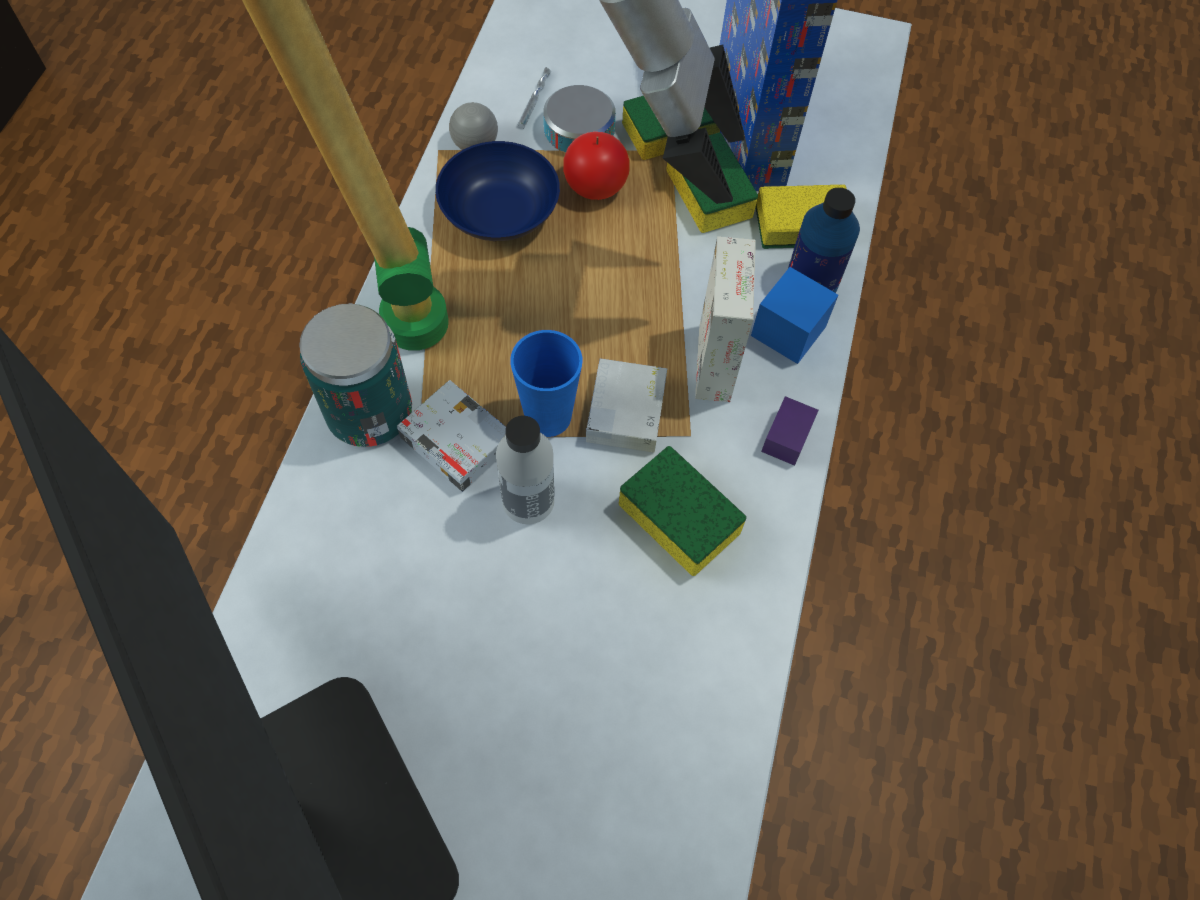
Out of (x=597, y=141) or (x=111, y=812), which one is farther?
(x=111, y=812)

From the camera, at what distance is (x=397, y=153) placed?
2079 mm

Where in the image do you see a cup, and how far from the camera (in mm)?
(547, 370), 1038 mm

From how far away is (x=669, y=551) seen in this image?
1000 mm

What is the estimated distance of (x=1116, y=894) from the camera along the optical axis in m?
1.49

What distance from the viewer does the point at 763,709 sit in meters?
0.94

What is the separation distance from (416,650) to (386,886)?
20.2 centimetres

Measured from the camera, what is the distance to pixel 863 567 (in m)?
1.70

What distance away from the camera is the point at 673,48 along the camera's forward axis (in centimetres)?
84.3

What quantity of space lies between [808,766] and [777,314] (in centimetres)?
79.4

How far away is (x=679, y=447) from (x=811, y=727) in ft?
2.35

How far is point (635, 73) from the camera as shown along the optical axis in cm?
129.9

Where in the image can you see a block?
[789, 430]

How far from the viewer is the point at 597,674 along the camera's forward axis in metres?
0.95

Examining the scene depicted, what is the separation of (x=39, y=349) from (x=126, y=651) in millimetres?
1546

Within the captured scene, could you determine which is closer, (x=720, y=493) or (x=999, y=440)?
(x=720, y=493)

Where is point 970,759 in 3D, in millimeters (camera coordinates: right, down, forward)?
(558, 466, 1568)

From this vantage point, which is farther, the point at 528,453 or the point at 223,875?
the point at 528,453

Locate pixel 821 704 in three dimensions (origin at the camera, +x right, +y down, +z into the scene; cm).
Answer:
(34.0, 39.1, 160.0)
